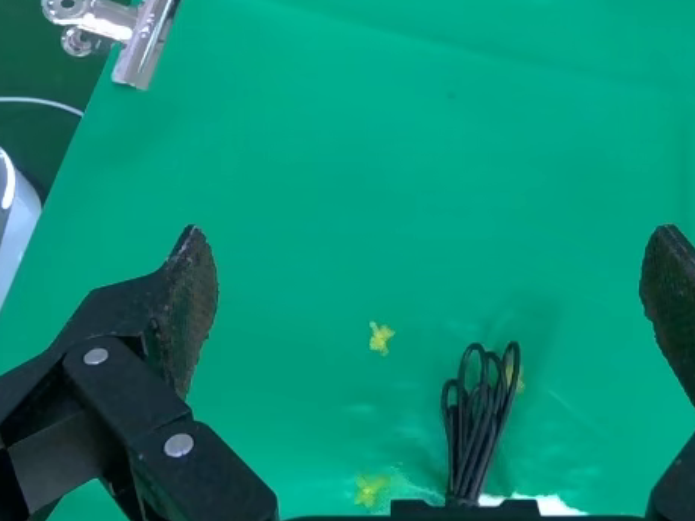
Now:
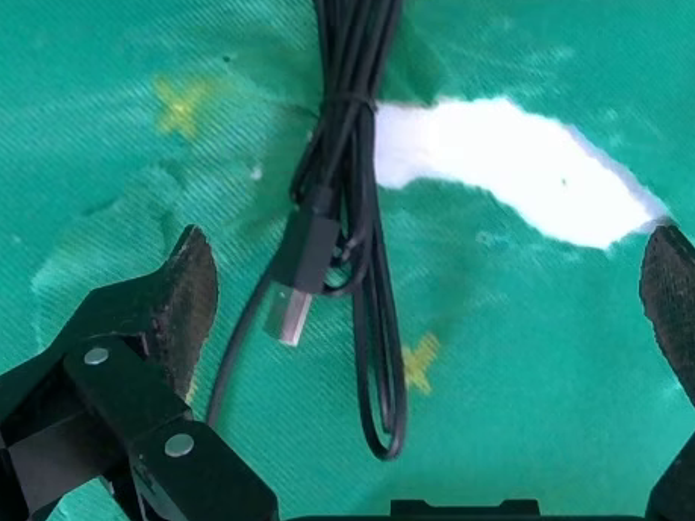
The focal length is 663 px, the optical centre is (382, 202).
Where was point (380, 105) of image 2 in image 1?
[479, 494]
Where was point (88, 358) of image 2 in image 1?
on the gripper
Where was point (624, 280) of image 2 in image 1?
out of view
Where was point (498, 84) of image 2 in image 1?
[551, 485]
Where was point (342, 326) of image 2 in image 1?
out of view
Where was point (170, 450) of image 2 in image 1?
on the gripper
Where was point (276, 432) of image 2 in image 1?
out of view
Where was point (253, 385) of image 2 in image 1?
out of view
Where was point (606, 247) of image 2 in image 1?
out of view
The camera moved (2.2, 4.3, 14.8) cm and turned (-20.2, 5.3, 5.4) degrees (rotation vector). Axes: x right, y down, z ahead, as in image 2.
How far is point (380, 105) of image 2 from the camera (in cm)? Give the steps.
In image 1: (479, 494)
Lens distortion: small
Corrected for the turn = (479, 494) rotated by (20.2, -5.3, -5.4) degrees = (425, 236)
Shift in y = 236 - 105 = 131 px
Pixels from centre = 236 - 202 = 34 px
Depth = (focal length × move down - pixels from centre × move ahead) / shift = (663 × 4.3 - 34 × 14.8) / 131 = (2850.9 - 503.2) / 131 = 2347.7 / 131 = 17.9 cm
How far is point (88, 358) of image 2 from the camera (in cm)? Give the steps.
In image 1: it moves with the camera, so can't triangulate
Depth by eye ≈ 9.7 cm
